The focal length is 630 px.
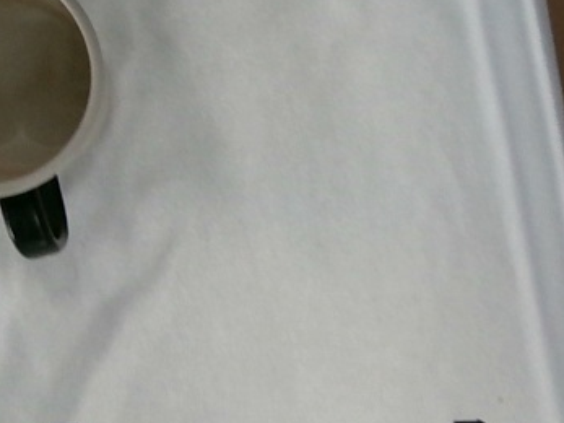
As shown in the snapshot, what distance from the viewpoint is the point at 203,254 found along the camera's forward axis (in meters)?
0.350

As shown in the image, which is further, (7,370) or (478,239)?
(478,239)

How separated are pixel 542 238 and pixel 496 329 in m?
0.064

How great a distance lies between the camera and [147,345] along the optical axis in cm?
35.0

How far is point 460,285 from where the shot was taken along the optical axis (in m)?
0.381

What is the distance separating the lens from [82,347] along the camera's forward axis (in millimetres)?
343

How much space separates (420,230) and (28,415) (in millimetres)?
240

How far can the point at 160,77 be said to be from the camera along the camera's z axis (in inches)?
13.24

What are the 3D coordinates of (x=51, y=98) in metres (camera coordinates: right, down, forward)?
(-0.118, -0.058, 0.325)

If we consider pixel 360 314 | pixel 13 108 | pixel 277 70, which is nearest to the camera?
pixel 13 108

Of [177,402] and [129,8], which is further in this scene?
[177,402]

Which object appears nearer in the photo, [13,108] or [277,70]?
[13,108]

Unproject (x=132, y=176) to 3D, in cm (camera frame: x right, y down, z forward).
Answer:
(-7.9, -1.9, 33.9)

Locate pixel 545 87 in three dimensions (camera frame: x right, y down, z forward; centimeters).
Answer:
(16.2, -7.7, 37.8)

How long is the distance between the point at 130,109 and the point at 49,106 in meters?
0.040

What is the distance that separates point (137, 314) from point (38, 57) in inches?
5.65

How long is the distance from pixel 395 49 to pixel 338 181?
0.272ft

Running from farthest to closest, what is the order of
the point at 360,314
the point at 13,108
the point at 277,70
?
the point at 360,314, the point at 277,70, the point at 13,108

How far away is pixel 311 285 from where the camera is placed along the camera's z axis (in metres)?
0.364

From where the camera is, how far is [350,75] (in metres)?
0.355

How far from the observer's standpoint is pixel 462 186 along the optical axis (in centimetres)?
37.4

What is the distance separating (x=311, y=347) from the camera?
1.205 feet

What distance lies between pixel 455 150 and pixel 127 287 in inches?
8.04
